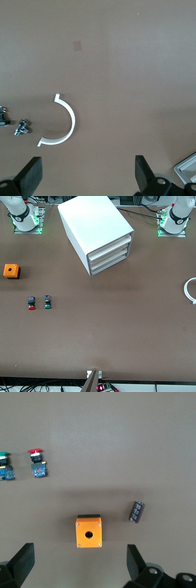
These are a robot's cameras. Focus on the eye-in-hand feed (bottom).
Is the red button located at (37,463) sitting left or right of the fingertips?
Left

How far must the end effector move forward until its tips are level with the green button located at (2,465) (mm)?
About 290 mm

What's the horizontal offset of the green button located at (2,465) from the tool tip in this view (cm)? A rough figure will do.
24 cm to the left

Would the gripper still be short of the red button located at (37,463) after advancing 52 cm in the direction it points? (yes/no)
No

